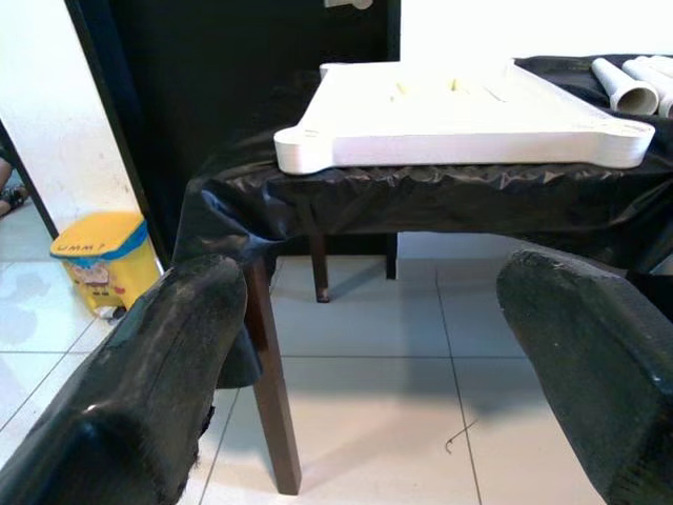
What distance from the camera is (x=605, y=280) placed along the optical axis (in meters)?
0.074

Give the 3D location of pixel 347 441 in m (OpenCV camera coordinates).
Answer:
(0.009, 0.404, 0.897)

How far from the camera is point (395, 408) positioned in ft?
3.138

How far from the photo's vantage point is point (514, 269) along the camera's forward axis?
0.096 metres

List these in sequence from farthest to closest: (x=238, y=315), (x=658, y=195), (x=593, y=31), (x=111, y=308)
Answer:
(x=111, y=308)
(x=593, y=31)
(x=658, y=195)
(x=238, y=315)

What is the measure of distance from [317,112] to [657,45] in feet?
2.922

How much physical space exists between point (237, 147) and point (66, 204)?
3.543 ft

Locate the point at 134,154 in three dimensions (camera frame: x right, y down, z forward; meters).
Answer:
(-0.609, -0.284, 1.216)

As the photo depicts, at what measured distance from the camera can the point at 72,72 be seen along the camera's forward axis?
109.4cm

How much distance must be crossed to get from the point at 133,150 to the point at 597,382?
1.357m

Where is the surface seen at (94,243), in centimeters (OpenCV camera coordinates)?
(-70.4, -2.4, 117.8)

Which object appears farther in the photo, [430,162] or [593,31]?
[593,31]

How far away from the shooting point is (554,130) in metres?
0.430

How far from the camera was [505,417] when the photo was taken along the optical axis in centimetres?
92.0

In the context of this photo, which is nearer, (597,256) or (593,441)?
(593,441)

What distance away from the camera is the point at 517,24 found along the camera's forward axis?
3.124 ft

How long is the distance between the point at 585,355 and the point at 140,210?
141.6 centimetres

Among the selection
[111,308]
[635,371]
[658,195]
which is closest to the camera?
[635,371]

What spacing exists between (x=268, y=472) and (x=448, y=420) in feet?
1.303

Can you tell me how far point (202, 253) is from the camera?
18.35 inches

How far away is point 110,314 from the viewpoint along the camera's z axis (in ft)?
4.177

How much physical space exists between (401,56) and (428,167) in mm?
680

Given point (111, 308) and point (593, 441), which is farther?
point (111, 308)
